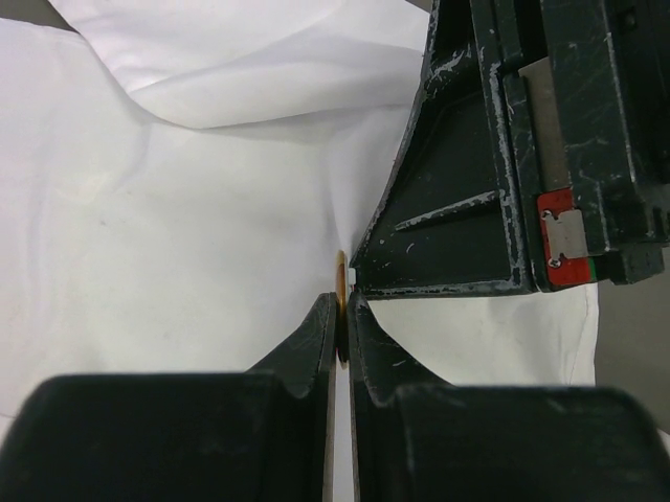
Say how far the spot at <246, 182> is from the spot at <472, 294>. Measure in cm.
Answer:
15.1cm
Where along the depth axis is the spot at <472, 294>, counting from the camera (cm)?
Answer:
10.5cm
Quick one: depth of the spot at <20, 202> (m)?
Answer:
0.208m
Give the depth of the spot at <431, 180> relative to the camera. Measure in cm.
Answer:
12.6cm
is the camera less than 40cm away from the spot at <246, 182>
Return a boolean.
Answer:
true
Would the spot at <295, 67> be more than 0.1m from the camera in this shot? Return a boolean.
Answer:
true
